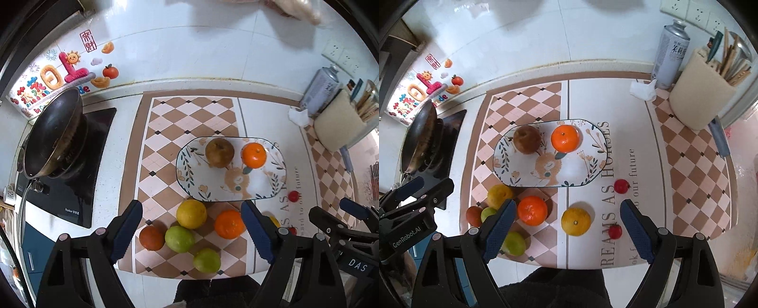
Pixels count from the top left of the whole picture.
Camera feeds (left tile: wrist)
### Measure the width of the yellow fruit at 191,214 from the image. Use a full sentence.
The yellow fruit at 191,214 is approximately 61 mm in width.

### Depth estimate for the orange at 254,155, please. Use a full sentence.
The camera's distance to the orange at 254,155 comes out to 307 mm.

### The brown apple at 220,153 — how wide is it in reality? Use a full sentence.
The width across the brown apple at 220,153 works out to 64 mm.

